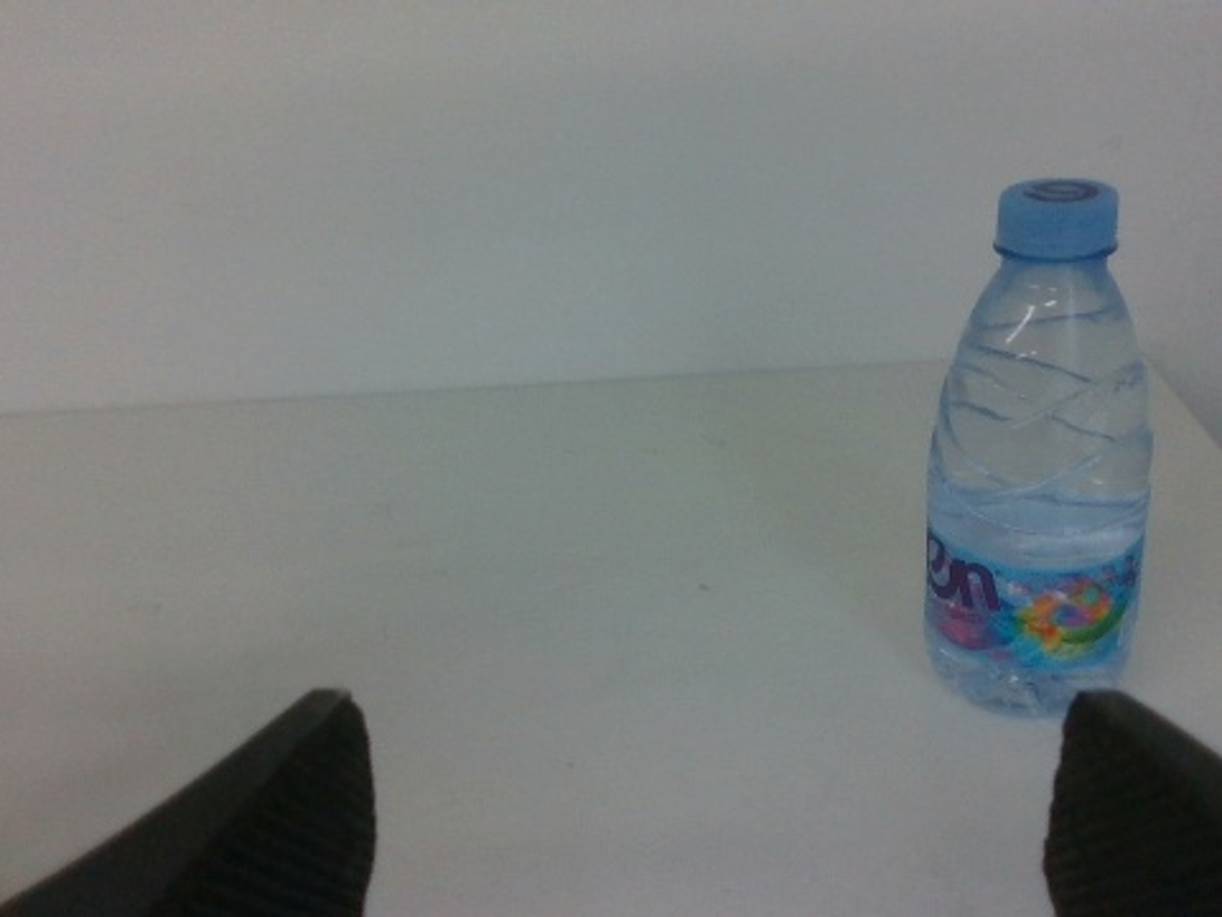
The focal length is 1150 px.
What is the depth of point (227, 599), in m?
0.482
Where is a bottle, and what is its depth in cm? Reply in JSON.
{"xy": [1042, 436], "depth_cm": 33.5}
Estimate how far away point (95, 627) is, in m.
0.472
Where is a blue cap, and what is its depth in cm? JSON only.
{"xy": [1057, 212], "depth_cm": 31.2}
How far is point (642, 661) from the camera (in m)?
0.425
